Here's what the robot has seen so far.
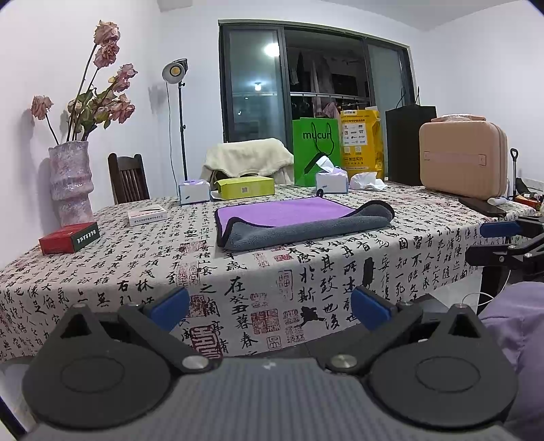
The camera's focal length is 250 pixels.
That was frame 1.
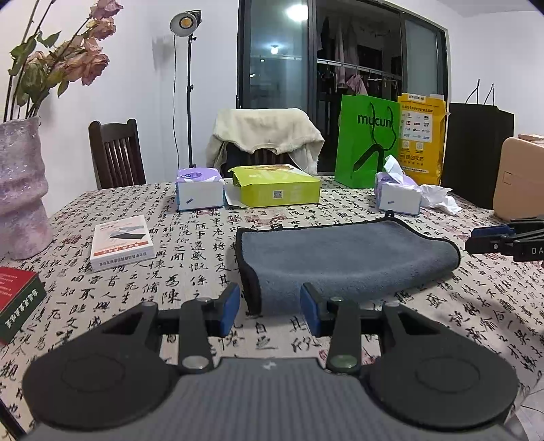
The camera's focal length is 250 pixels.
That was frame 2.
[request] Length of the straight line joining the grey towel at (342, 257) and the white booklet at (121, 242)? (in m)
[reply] 0.321 m
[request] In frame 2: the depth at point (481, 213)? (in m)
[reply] 0.541 m
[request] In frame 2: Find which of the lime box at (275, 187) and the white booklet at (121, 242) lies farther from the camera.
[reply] The lime box
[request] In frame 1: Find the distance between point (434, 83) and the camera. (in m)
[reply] 2.527 m
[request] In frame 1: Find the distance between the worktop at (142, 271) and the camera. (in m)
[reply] 0.302 m
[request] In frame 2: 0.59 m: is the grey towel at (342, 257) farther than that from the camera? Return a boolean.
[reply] False
